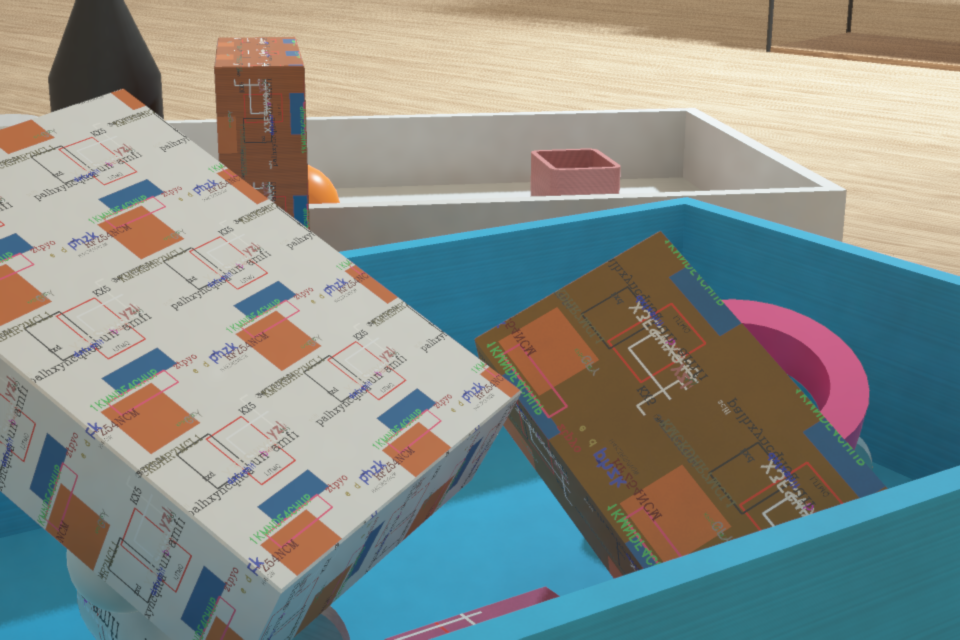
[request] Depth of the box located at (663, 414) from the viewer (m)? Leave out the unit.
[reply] 0.57
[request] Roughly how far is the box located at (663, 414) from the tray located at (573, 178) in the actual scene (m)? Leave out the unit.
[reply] 0.81
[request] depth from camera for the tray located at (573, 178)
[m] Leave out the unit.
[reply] 1.36
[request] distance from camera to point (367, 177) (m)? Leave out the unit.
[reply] 1.50
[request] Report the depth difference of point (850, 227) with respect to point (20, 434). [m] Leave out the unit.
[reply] 0.87
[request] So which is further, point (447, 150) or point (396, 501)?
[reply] point (447, 150)
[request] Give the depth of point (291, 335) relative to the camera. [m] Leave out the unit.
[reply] 0.54
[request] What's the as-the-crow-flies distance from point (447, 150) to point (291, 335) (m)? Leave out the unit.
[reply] 0.98
